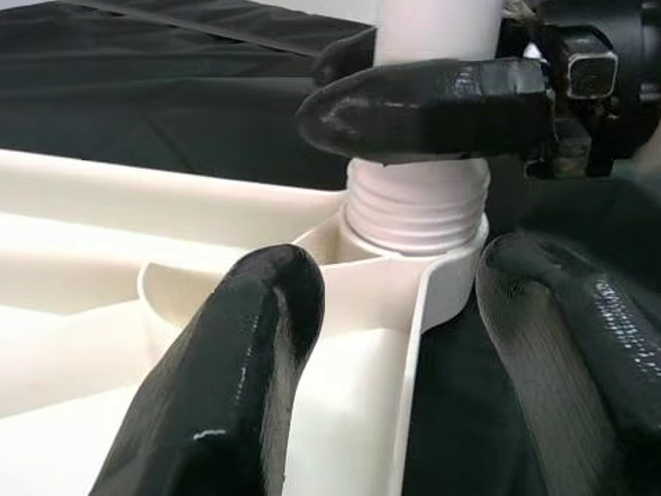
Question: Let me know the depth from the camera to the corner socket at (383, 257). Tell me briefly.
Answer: 18.3 centimeters.

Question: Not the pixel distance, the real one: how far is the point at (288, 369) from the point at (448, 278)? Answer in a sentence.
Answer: The distance is about 12.3 centimeters.

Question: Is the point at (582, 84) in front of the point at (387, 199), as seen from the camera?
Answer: Yes

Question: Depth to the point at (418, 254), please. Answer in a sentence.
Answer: The camera is 18.8 centimeters from the point at (418, 254).

